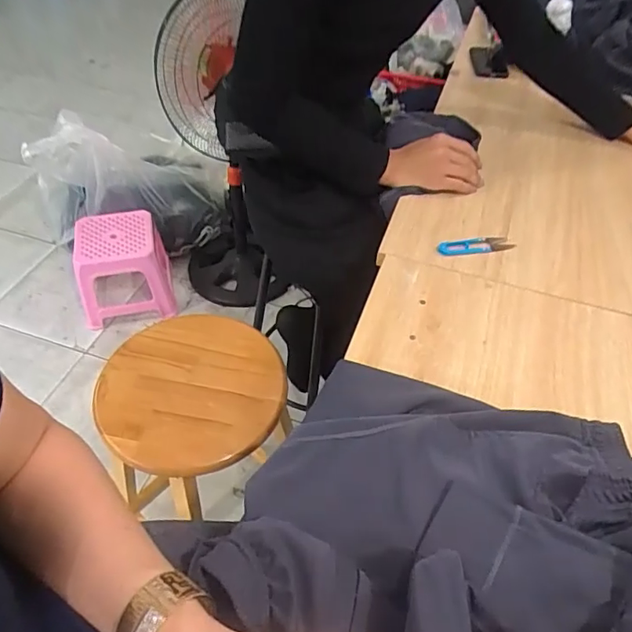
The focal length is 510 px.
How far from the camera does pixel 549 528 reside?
434mm

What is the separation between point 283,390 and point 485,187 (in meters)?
0.49

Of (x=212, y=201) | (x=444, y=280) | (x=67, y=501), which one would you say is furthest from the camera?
(x=212, y=201)

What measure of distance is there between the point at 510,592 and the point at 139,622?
0.963 feet

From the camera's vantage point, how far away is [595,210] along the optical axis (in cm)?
81.8

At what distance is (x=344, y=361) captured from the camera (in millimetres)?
620

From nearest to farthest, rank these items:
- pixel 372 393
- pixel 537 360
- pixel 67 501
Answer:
pixel 67 501
pixel 372 393
pixel 537 360

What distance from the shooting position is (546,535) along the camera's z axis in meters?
0.43

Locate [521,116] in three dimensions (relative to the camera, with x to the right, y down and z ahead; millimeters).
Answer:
(443, -431, 1113)

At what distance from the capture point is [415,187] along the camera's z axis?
0.84 meters

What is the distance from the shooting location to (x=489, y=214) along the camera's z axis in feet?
2.71

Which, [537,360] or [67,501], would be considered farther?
[537,360]

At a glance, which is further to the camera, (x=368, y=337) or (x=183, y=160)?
(x=183, y=160)

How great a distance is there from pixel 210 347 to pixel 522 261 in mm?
497

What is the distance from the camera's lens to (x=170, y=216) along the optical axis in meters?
1.66

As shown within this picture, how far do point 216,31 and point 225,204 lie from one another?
55.5 centimetres

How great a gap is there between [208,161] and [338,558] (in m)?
1.51

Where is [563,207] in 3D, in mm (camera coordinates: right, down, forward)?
(395, -173, 822)

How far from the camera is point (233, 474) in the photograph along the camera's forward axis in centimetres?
131.8

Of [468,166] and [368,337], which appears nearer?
[368,337]

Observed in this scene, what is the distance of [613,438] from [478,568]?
0.661 feet

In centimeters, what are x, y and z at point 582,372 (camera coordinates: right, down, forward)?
(32.5, 6.8, 62.8)

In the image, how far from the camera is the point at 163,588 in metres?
0.28
